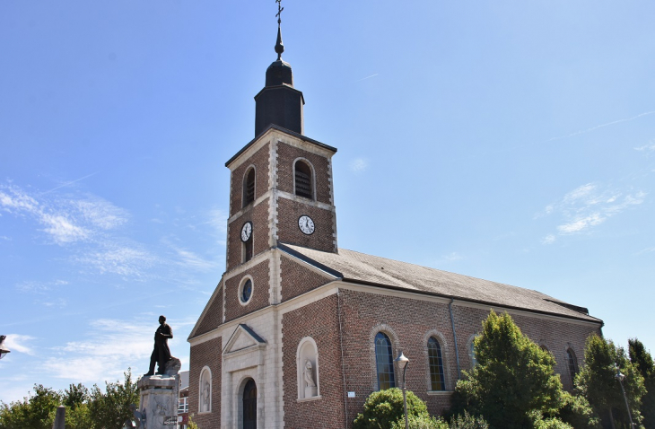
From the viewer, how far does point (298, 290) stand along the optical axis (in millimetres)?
18797

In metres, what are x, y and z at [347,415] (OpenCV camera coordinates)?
(0.62, 6.20, 15.09)

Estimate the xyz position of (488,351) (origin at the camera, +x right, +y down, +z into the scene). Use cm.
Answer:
(548, 466, 1669)

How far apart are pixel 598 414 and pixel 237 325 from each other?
16938mm

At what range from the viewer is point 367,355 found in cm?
1647

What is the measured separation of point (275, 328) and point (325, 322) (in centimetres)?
317

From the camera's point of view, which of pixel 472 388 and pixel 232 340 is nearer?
pixel 472 388

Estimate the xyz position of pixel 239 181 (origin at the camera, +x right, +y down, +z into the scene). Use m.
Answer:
(-4.61, -1.71, 25.58)

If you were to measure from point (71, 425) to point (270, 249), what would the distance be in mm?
15149

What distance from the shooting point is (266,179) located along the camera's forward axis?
22984 mm

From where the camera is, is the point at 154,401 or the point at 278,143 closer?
the point at 154,401

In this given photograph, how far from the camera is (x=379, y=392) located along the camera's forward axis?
50.1 feet

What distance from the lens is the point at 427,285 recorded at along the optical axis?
21.5m

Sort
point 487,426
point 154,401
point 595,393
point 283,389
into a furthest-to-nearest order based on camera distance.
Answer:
point 595,393, point 283,389, point 487,426, point 154,401

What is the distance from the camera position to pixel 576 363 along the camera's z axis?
84.9 feet

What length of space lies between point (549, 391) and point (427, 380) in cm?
408

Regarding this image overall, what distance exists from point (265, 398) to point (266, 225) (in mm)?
7226

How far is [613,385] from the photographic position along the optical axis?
2197 cm

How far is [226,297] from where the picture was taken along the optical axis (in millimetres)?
23438

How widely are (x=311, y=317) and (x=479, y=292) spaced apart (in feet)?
37.2

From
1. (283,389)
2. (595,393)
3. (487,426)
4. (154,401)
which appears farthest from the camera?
(595,393)

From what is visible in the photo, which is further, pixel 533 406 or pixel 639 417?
pixel 639 417

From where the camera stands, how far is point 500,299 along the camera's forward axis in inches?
981
